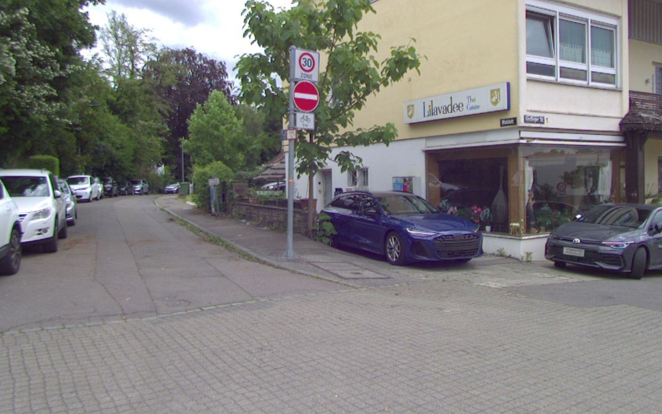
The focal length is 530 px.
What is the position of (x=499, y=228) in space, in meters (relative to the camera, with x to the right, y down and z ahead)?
(4.13, 0.49, 13.38)

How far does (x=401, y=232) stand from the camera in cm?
1065

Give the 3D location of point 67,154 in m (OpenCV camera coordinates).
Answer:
(-16.57, -3.17, 32.82)

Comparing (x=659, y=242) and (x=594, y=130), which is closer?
(x=659, y=242)

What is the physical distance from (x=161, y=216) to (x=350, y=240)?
10891mm

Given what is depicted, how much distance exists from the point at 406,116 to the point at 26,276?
10.4 m

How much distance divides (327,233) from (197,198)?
1217 centimetres

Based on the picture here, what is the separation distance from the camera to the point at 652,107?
48.5 feet

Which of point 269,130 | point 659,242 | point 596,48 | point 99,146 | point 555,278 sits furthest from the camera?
point 99,146

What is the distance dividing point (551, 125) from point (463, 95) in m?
2.16

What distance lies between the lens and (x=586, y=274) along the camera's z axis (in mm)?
10504

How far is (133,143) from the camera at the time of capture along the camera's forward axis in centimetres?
5257

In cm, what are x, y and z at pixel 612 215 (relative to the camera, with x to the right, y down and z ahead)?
(654, 17, 1272)

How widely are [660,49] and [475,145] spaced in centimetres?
959

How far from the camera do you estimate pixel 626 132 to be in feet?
47.5

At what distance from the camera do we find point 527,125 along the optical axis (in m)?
12.3

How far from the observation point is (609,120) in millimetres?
13948

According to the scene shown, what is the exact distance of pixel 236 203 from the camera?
61.8 feet

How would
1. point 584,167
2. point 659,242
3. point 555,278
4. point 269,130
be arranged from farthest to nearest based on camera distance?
point 584,167 → point 269,130 → point 659,242 → point 555,278

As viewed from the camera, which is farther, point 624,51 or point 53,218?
point 624,51

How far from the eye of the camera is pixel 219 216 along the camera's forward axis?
1893cm

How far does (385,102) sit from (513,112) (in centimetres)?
461

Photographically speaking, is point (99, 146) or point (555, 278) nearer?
point (555, 278)
